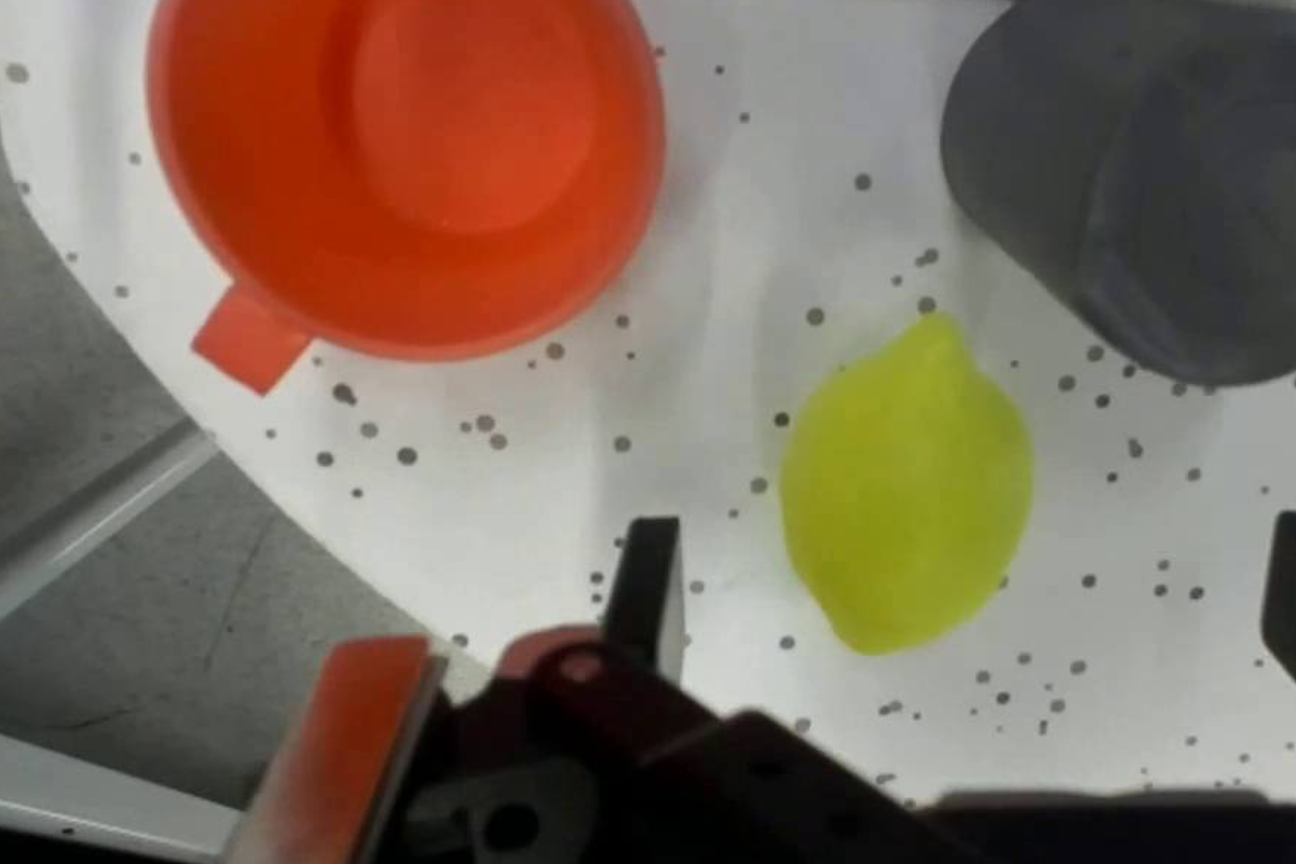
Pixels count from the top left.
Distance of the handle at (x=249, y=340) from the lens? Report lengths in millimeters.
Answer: Around 143 millimeters.
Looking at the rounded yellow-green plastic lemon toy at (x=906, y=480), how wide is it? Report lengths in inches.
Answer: Around 1.8 inches.
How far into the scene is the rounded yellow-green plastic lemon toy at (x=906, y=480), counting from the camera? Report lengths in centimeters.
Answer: Around 18.2 centimeters.
